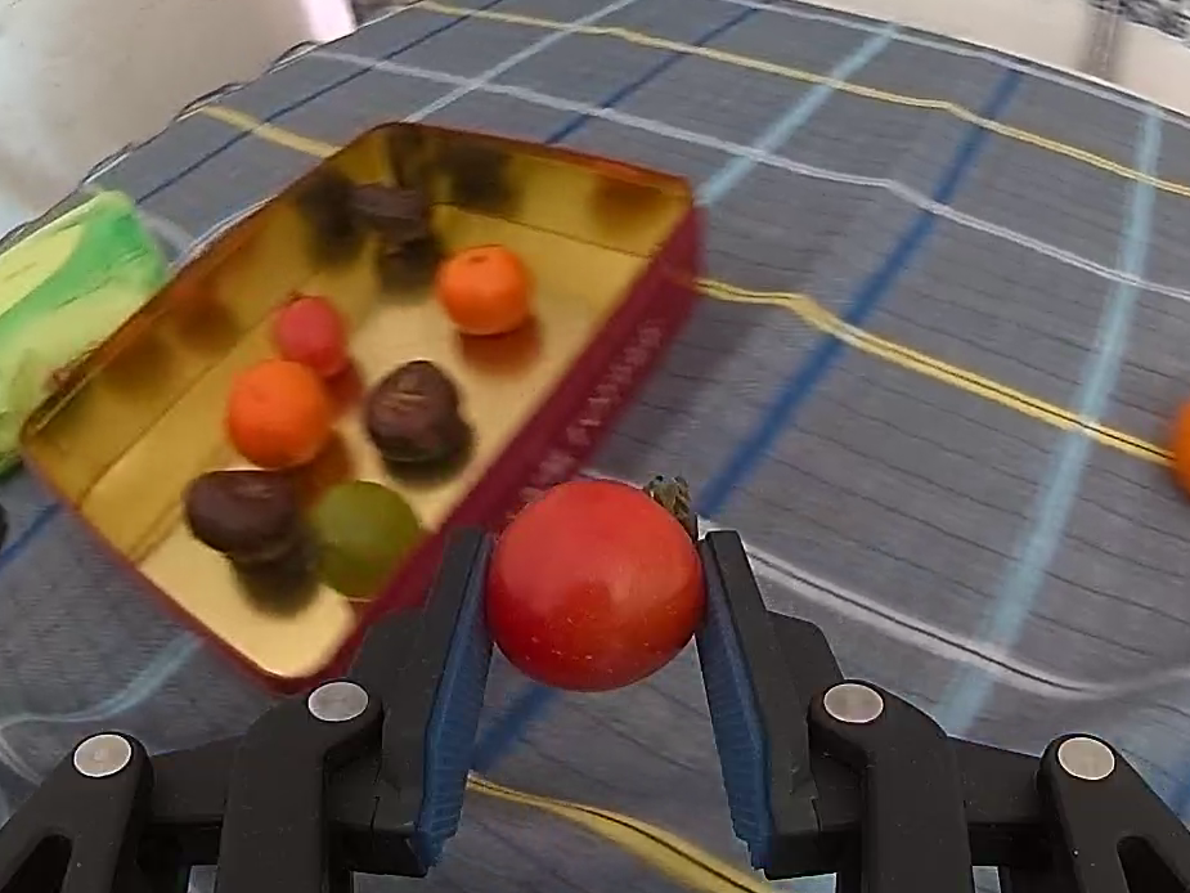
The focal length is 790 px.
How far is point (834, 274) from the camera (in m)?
0.33
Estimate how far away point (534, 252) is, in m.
0.36
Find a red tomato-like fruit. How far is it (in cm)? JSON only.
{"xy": [597, 596], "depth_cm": 10.1}
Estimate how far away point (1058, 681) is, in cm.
19.3
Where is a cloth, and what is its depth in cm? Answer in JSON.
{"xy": [975, 270], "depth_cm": 33.0}
